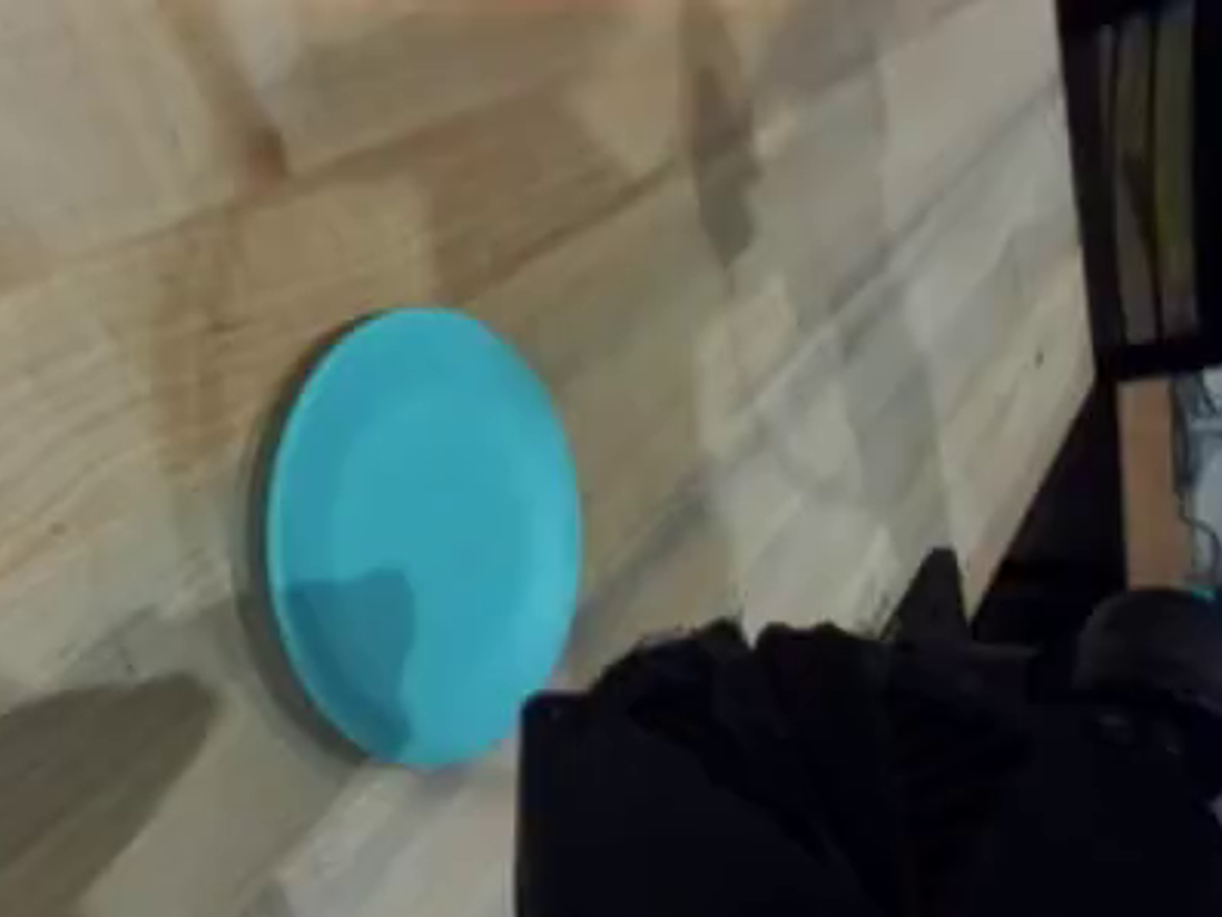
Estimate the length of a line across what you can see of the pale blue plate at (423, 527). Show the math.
Actual size ≈ 11.3 cm
Opposite edges: (423, 309), (423, 764)
Size in pixels = 764 - 309 = 455 px
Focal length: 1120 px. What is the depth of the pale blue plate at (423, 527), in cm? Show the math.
Depth = focal length · actual size / size in pixels = 1120 · 11.3 / 455 = 27.8 cm
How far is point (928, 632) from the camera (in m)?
0.56
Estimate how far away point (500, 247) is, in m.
0.31
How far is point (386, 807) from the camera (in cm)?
27.9
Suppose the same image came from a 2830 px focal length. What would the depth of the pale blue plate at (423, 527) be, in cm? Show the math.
Depth = focal length · actual size / size in pixels = 2830 · 11.3 / 455 = 70.3 cm
